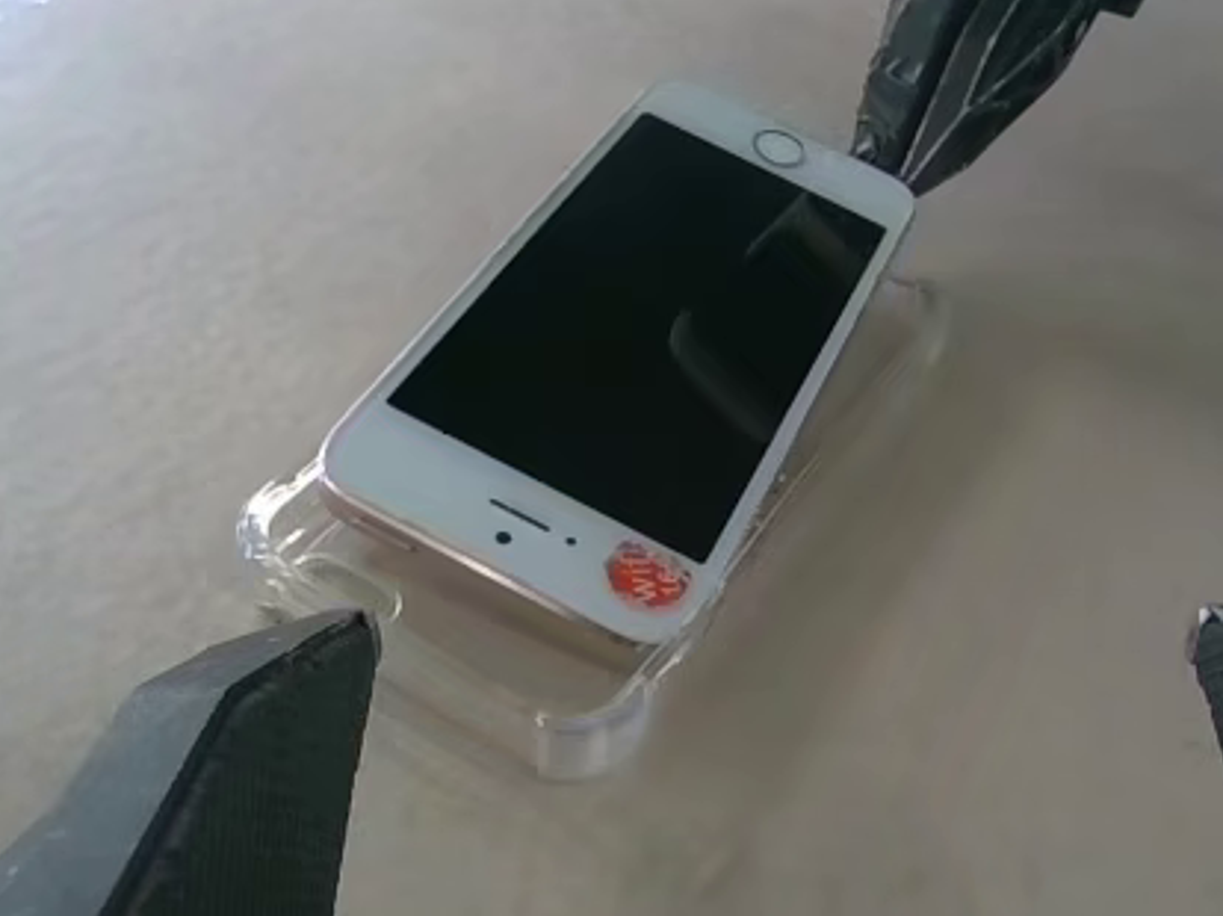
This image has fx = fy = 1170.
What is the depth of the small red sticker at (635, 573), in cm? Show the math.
Physical size ≈ 1.1 cm
Opposite edges: (610, 561), (682, 597)
Size in the image = √((682 - 610)² + (597 - 561)²) = 80 px
Distance from the camera = focal length · physical size / size in the image = 1170 · 1.1 / 80 = 16.1 cm
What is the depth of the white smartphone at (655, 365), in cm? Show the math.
Physical size ≈ 5.5 cm
Opposite edges: (478, 272), (792, 437)
Size in the image = √((792 - 478)² + (437 - 272)²) = 355 px
Distance from the camera = focal length · physical size / size in the image = 1170 · 5.5 / 355 = 18.1 cm
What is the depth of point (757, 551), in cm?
17.2
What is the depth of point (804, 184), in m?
0.204
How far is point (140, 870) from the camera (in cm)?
6.3
